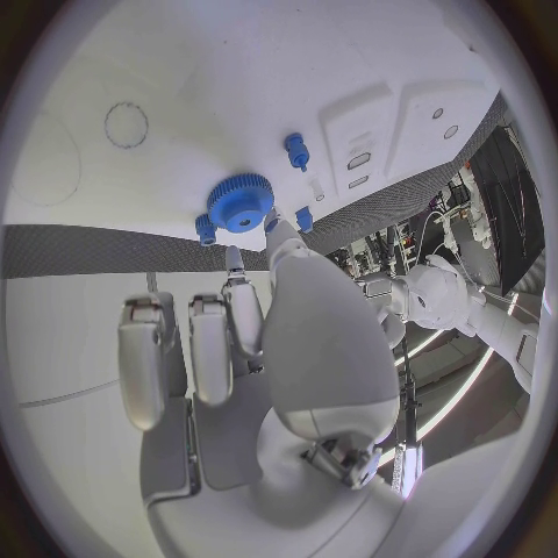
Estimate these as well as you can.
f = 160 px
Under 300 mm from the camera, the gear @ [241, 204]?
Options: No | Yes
Yes
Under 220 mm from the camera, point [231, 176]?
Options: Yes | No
Yes
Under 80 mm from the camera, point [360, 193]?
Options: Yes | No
No
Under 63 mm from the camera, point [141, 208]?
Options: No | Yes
No
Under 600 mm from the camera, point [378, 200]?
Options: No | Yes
Yes
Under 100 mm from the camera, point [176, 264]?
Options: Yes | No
No
